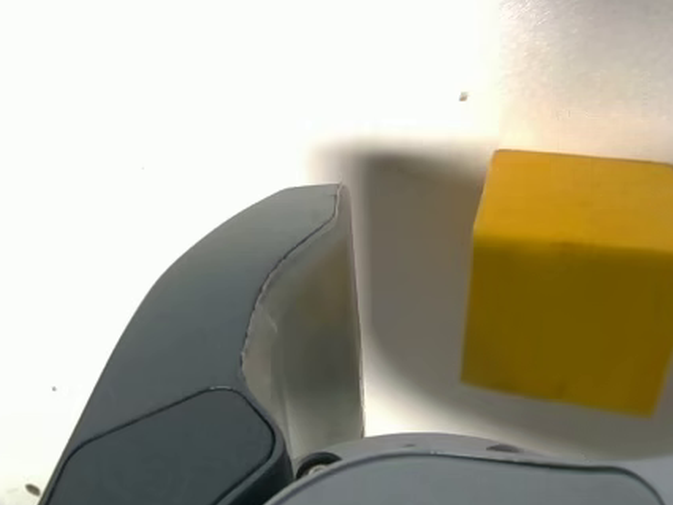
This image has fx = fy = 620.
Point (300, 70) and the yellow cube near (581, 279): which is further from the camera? Point (300, 70).
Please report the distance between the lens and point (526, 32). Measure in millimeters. 131 mm.
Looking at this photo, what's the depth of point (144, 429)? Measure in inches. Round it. 3 in.
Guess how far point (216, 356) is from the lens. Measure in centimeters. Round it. 8 cm.
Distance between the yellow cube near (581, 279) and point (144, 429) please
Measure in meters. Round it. 0.08 m.
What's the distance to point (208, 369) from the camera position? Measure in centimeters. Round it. 8 cm.
